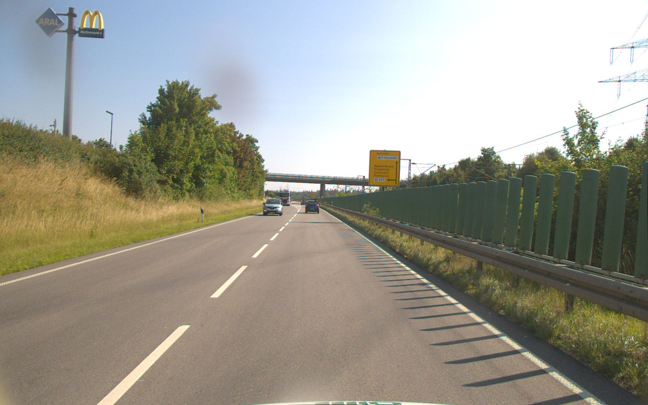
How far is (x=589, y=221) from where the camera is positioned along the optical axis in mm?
7123

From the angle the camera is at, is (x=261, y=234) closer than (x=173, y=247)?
No

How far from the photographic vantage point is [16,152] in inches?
999

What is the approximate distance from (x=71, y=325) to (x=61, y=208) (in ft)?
56.6

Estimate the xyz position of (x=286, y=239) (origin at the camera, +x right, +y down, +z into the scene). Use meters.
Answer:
(-1.62, 1.45, 20.35)

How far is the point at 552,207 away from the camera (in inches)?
333

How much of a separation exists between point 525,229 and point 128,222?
61.6 ft

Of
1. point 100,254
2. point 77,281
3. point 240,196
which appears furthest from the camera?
point 240,196

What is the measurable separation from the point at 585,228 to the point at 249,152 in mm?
71606

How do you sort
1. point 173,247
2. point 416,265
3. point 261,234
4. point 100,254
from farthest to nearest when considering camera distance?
point 261,234 > point 173,247 > point 100,254 > point 416,265

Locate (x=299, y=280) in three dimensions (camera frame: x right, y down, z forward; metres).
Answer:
(-0.56, 1.48, 10.35)

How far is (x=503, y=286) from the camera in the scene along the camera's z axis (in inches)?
388

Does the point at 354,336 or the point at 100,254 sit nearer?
the point at 354,336

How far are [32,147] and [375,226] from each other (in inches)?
691

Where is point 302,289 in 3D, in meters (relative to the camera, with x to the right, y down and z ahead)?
(-0.46, 1.47, 9.31)

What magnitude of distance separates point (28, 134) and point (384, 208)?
17.7m

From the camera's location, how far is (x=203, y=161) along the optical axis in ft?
152

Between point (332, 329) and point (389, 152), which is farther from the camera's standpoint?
point (389, 152)

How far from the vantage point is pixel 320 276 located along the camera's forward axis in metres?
11.1

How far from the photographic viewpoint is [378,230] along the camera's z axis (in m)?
24.8

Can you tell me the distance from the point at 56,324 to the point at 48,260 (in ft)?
21.4

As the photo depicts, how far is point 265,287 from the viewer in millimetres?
9481

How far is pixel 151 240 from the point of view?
19.4m
